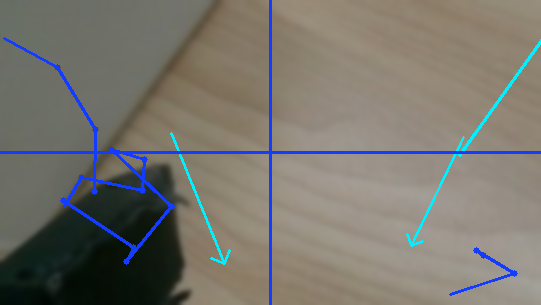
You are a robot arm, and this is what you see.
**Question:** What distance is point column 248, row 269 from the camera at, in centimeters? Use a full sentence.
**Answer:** Relative to the camera, point column 248, row 269 sits at a depth of 20.7 cm.

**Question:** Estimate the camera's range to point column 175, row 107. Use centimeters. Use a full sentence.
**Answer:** Relative to the camera, point column 175, row 107 sits at a depth of 23.3 cm.

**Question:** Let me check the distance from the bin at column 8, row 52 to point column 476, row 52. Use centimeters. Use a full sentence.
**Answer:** The segment joining the bin at column 8, row 52 and point column 476, row 52 has a length of 17.1 cm.

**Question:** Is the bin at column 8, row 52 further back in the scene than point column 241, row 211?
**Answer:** Nope

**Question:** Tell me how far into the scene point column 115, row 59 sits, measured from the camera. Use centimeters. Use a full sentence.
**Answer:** Measured from the camera, point column 115, row 59 is 20.6 cm away.

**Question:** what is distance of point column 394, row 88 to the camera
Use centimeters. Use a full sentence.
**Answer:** Relative to the camera, point column 394, row 88 sits at a depth of 21.8 cm.

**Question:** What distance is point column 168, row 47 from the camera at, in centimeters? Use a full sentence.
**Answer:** Along the camera's viewing axis, point column 168, row 47 is 23.0 cm out.

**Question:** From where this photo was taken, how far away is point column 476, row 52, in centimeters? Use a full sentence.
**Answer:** From the viewpoint of this photo, point column 476, row 52 is 21.7 cm away.

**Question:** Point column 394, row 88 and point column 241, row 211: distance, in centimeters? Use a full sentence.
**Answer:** Taking depth into account, point column 394, row 88 and point column 241, row 211 are 8.1 cm apart.

